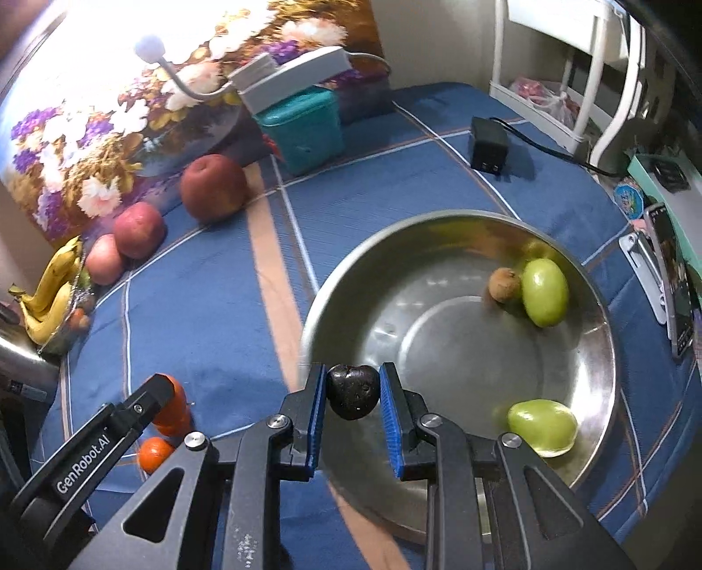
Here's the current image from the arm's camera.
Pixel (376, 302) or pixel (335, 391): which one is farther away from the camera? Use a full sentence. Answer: Comparing pixel (335, 391) and pixel (376, 302), the more distant object is pixel (376, 302).
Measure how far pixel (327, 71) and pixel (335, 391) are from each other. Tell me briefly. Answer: The distance of pixel (327, 71) from pixel (335, 391) is about 289 mm.
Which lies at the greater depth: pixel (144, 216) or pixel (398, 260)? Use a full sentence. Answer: Between pixel (144, 216) and pixel (398, 260), the more distant from the lens is pixel (144, 216).
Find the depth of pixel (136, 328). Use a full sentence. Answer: In this image, the depth of pixel (136, 328) is roughly 236 mm.
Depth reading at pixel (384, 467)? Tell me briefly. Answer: Pixel (384, 467) sits 148 mm from the camera.
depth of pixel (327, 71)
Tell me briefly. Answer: The image puts pixel (327, 71) at a depth of 215 mm.
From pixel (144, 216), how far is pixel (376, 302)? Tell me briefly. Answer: From pixel (144, 216) to pixel (376, 302) it is 301 mm.
